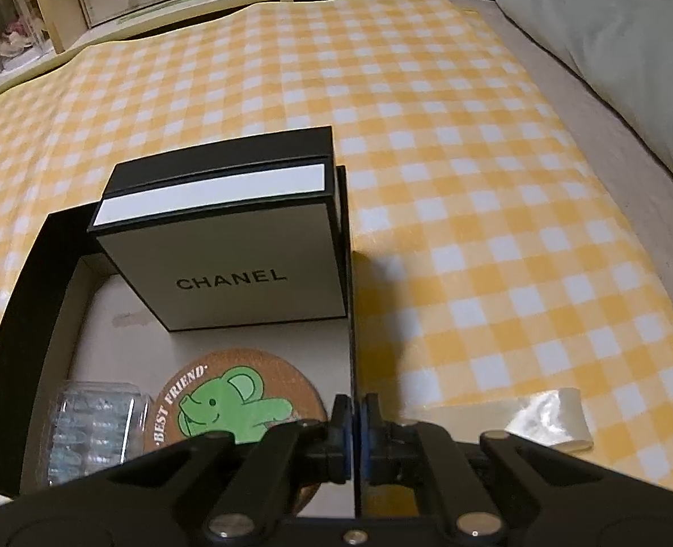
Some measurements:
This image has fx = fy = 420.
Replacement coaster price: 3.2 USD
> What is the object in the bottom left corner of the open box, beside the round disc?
A clear plastic case
> Identify whichever of the cork coaster located at <237, 405> and the point located at <662, 47> lies farther from the camera.
the point located at <662, 47>
> Need depth of the white Chanel box located at <237, 257> from the camera. [centimetres] Roughly is fine.
18 cm
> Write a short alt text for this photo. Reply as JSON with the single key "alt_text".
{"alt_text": "A gripper over an open black-edged box of small items on a yellow and white checked cloth"}
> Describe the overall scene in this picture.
An open box with dark sides sits on a yellow and white checked cloth, holding a branded box, a round brown disc with a green cartoon animal, and a clear plastic case. A strip of pale, shiny material lies on the cloth to the right. The black jaws of a gripper reach in from the bottom edge.
> What is the distance between the camera and the black box located at <10, 348>? [centimetres] Roughly is fine.
18 cm
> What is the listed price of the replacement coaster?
The replacement coaster is listed at 3.2 USD.
